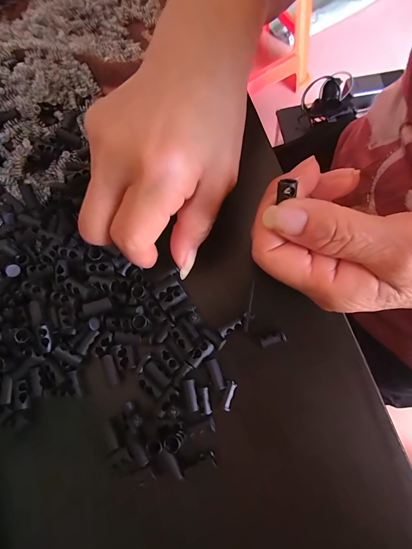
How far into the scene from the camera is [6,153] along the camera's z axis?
0.815ft

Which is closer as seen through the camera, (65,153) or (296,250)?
(296,250)

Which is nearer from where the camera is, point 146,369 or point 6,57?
point 146,369

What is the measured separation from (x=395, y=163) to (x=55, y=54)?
31.8cm

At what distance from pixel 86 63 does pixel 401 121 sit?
29.1 cm

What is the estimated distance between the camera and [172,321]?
0.634 ft

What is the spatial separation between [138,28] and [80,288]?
23.9 cm

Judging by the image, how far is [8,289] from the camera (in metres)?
0.206

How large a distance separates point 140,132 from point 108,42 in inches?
7.84

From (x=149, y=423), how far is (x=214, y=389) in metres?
0.048

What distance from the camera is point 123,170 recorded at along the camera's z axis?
0.451ft

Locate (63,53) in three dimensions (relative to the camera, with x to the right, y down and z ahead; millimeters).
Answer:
(-118, -183, 247)

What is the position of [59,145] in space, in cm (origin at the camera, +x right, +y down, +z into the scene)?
(-11.5, -10.1, 23.5)

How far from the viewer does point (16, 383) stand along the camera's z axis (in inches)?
7.70

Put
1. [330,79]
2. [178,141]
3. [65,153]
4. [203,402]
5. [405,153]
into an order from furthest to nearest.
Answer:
[330,79] → [405,153] → [65,153] → [203,402] → [178,141]

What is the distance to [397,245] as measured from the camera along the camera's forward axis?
0.123 m

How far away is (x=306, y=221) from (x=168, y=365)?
4.58 inches

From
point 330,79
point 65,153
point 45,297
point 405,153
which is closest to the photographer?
point 45,297

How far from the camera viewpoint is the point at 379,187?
0.292 metres

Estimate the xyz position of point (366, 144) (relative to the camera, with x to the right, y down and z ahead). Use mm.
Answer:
(174, -142, 325)

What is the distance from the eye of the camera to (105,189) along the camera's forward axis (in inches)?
5.78

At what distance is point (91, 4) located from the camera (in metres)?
0.278

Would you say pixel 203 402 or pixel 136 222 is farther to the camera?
pixel 203 402
